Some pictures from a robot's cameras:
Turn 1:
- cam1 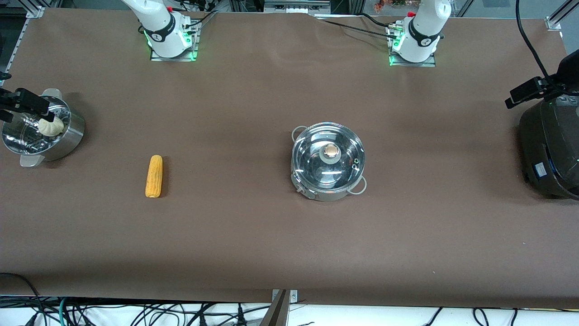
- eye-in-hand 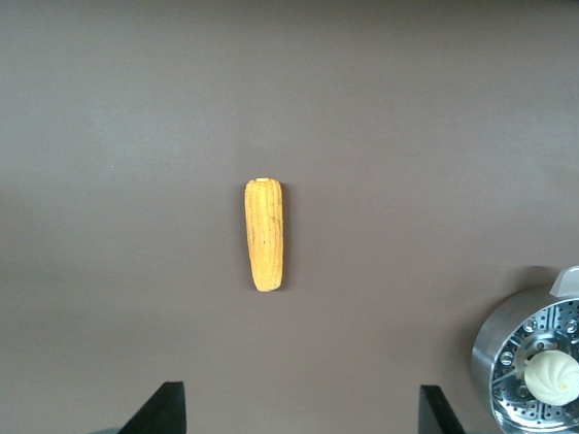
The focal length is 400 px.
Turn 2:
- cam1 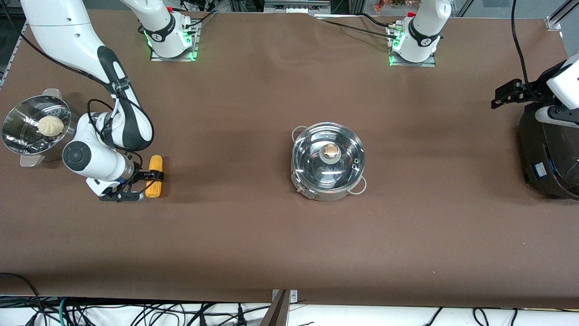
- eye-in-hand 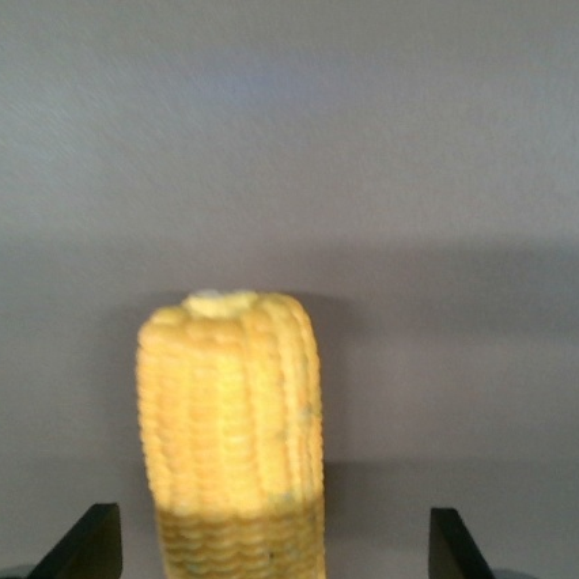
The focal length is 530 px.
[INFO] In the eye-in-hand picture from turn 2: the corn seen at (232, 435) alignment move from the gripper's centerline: Left by 0.009 m / up by 0.038 m
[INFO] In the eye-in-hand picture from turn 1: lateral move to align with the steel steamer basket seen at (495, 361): Right by 0.228 m
